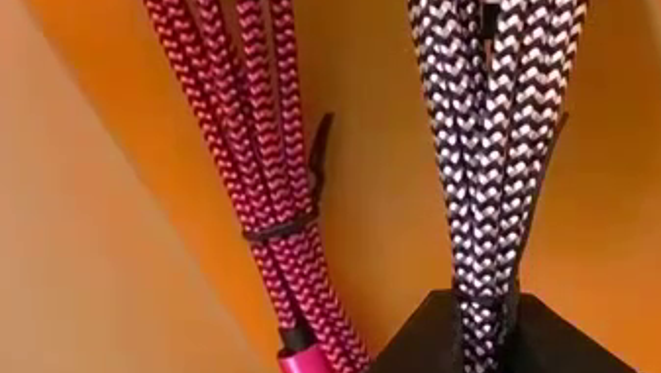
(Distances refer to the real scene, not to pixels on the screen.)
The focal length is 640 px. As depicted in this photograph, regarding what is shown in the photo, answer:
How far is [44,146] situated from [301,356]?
0.08 meters

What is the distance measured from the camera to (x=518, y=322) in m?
0.09

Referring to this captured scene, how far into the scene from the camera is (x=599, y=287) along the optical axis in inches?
5.87

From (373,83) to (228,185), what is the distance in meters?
0.04

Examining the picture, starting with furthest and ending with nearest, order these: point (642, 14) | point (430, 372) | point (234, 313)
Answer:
1. point (234, 313)
2. point (642, 14)
3. point (430, 372)

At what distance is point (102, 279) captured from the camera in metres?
0.17

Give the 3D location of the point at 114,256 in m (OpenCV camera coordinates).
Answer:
(-0.054, 0.018, 0.170)

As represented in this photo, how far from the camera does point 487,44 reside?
0.08 m

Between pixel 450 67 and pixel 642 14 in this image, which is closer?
pixel 450 67

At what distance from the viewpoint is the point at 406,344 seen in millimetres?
82

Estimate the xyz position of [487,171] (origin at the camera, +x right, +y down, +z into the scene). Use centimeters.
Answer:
(2.1, -0.2, 8.2)

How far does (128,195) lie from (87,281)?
29 mm

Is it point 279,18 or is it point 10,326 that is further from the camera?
point 10,326

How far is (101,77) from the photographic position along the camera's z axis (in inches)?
6.02

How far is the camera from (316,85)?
0.473ft

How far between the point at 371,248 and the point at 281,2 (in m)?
0.06

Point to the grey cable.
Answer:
(491, 83)

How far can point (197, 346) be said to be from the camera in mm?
176
